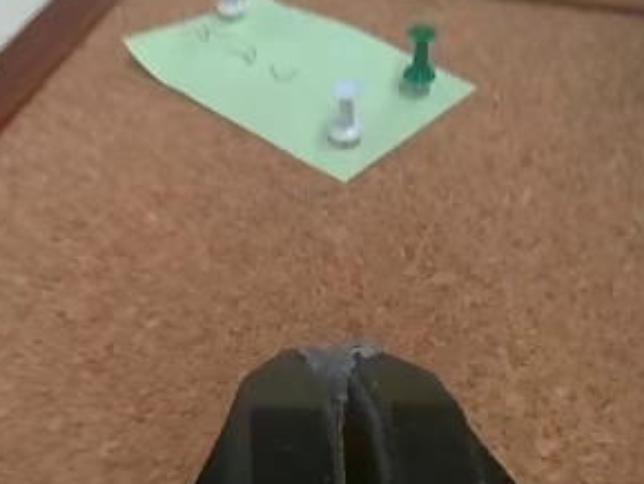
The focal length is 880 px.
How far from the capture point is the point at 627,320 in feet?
0.526

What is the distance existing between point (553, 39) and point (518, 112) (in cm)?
3.7

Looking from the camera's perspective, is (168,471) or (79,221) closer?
(168,471)

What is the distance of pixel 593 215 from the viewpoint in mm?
182

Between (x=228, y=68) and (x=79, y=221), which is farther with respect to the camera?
(x=228, y=68)

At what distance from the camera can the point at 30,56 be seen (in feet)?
0.731

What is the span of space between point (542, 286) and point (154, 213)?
7.8 cm

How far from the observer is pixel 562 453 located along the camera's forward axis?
140 millimetres

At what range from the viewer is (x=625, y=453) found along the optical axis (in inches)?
5.51

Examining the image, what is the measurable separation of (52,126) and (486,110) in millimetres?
101

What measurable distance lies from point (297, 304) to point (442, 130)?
2.48 inches

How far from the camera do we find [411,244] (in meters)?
0.174

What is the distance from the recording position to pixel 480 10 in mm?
245

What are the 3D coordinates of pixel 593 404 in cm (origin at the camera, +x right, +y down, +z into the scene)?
(4.4, 2.7, 14.7)

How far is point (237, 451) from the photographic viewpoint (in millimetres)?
75

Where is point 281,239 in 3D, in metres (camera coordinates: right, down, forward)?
(-0.008, 0.000, 0.175)

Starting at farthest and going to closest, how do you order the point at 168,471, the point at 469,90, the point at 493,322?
the point at 469,90 > the point at 493,322 > the point at 168,471

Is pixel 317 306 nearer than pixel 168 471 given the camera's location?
No

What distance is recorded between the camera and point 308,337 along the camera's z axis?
156 mm

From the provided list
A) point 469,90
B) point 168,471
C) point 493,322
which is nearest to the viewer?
point 168,471

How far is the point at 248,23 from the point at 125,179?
70 mm

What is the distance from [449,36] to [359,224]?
7.9cm

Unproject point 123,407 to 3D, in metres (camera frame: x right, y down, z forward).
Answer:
(-0.033, 0.028, 0.144)
